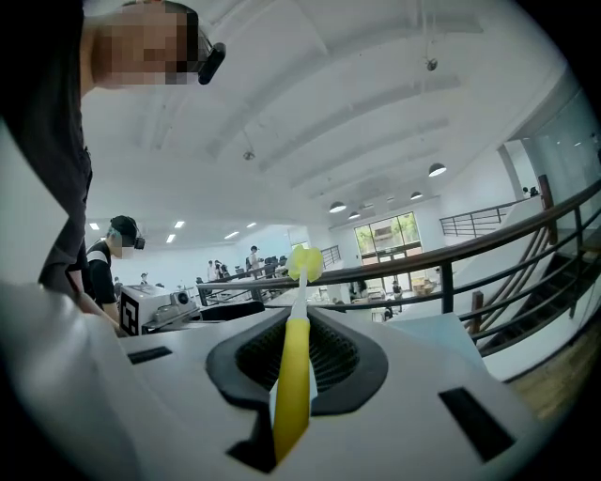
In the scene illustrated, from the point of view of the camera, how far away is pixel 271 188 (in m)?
4.085

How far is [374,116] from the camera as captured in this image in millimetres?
2323

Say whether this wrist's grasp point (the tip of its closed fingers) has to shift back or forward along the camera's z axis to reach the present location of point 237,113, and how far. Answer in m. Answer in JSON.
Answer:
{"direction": "forward", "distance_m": 1.700}

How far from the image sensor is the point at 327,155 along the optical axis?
3.591 m

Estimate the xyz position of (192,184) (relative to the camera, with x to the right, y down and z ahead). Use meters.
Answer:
(-2.072, -1.067, 2.293)

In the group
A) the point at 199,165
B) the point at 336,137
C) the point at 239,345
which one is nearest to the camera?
the point at 239,345

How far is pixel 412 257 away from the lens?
61.3 cm

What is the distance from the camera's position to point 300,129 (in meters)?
2.618

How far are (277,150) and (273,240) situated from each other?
3.480 m

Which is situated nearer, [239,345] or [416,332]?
[239,345]

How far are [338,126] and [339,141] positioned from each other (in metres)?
0.611

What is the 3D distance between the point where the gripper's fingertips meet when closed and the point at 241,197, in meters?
3.573

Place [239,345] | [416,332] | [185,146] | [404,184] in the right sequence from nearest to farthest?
1. [239,345]
2. [416,332]
3. [185,146]
4. [404,184]

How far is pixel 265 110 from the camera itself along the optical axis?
1932 millimetres

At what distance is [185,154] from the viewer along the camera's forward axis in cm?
214.3

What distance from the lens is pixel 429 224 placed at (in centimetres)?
467.8

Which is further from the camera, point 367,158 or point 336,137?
point 367,158

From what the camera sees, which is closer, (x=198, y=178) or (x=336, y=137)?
(x=198, y=178)

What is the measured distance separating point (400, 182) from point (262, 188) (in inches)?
206.08

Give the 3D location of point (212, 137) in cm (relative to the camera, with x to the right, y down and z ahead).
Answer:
(-164.2, -193.8, 210.9)

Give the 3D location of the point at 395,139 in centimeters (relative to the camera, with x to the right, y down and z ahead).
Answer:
(266.0, -272.9, 294.3)

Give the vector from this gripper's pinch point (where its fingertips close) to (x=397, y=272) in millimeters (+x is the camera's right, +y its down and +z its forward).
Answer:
(531, 127, 542)

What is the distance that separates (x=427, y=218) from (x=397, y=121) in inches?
169.85

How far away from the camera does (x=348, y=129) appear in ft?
8.934

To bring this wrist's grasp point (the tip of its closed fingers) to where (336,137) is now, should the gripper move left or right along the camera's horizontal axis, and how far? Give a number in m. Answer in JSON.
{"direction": "right", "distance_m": 0.937}

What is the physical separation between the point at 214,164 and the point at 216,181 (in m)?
0.389

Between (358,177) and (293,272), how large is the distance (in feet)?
17.502
